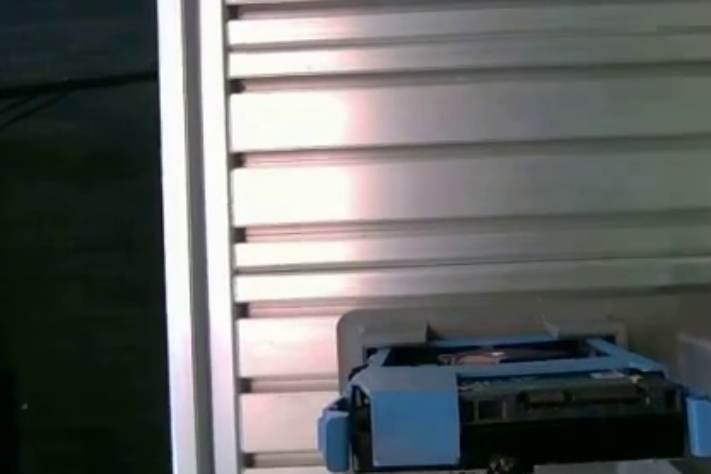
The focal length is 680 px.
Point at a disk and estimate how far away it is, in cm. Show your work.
Location: (513, 402)
Opposite edges: (324, 410), (708, 396)
Size in pixels = √((708 - 324)² + (410 - 396)²) = 384 px
Physical size ≈ 11.4 cm
Distance = focal length × physical size / size in pixels = 680 × 11.4 / 384 = 20.2 cm
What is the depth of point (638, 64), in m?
0.36
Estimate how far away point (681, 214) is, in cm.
35.7
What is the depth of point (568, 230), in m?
0.36
